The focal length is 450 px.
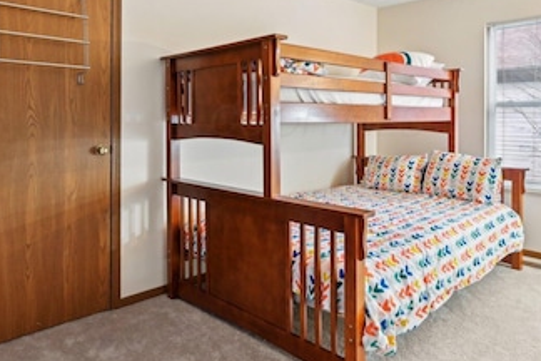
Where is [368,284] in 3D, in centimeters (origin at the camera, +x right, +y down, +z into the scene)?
(45, 46, 206)

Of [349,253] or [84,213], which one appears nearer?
[349,253]

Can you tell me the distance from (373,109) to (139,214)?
1.69m

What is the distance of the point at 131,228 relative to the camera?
3.08m

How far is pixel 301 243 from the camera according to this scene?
2.17 meters

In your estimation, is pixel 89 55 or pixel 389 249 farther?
pixel 89 55

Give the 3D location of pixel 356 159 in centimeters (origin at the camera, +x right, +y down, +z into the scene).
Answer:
(87, -23, 437)

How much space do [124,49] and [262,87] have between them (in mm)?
1138

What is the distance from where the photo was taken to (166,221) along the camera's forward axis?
3.21 m

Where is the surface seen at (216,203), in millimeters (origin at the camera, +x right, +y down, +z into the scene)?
(-301, 112, 2711)

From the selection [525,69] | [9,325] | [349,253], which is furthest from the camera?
[525,69]

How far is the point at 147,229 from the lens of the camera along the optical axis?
10.4 feet

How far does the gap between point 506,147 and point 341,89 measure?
6.70ft

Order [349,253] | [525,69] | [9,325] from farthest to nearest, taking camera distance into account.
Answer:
[525,69], [9,325], [349,253]

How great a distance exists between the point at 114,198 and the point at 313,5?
2.41 meters

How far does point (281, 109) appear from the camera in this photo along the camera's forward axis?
7.69 ft

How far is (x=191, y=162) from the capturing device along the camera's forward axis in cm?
327

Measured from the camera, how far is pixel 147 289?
3.21 m

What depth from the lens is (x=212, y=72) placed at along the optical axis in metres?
2.63

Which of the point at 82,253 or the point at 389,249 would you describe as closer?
the point at 389,249

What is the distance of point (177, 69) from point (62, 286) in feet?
4.77

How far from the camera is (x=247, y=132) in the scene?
2.41 m

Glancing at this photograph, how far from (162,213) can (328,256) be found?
138 centimetres
